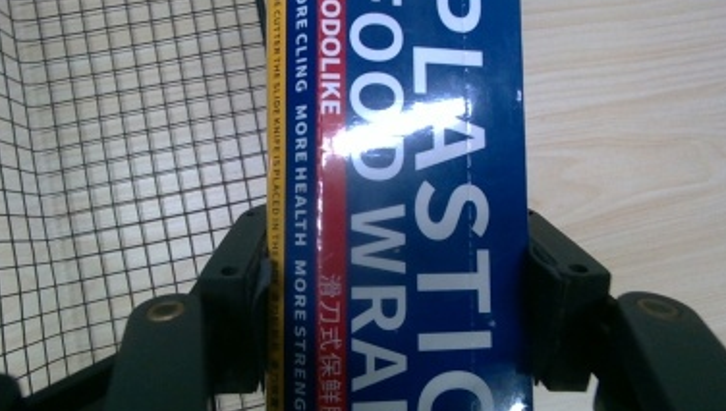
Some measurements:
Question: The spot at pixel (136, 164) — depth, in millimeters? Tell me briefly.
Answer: Depth: 238 millimetres.

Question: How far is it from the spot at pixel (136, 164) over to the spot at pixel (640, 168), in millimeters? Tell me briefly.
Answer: Somewhere around 307 millimetres.

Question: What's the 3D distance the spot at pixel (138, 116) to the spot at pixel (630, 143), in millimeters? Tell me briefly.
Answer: Approximately 302 millimetres.

